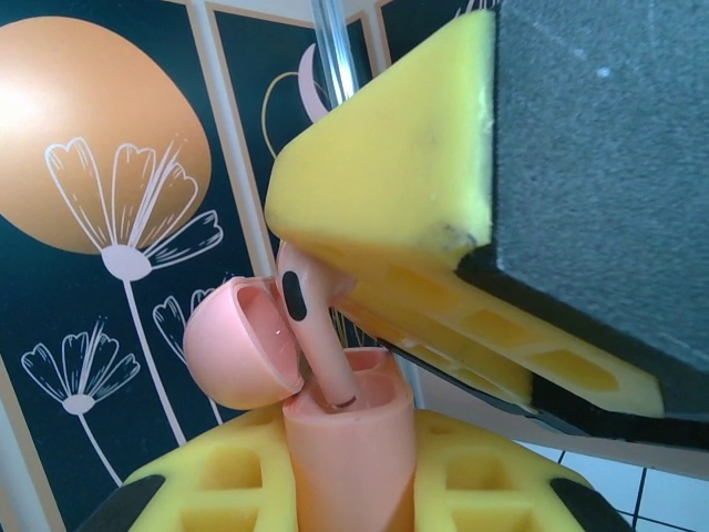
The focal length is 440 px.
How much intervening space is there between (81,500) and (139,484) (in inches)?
20.47

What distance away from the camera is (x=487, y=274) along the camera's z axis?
4.5 cm

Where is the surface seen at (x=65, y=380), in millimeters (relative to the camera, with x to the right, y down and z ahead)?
(-301, 118, 456)

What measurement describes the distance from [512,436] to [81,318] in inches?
25.15

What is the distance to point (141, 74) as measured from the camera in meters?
0.533

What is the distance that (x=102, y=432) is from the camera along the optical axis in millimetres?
479

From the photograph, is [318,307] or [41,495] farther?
[41,495]

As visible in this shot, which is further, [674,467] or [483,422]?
[483,422]

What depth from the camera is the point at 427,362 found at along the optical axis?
0.346 feet

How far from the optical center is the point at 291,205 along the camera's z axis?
0.211 feet

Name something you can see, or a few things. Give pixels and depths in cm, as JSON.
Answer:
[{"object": "salmon-pink earbud", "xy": [301, 305], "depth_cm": 7.0}, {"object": "salmon-pink charging case", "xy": [349, 443], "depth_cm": 6.1}]

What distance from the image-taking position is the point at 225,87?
2.041ft

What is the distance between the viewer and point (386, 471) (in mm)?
64

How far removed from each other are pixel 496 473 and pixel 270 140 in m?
0.673

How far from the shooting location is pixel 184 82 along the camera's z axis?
57.5cm

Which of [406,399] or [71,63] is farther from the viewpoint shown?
[71,63]

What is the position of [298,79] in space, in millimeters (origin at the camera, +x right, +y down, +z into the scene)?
(-90, -316, 730)

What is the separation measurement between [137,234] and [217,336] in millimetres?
509
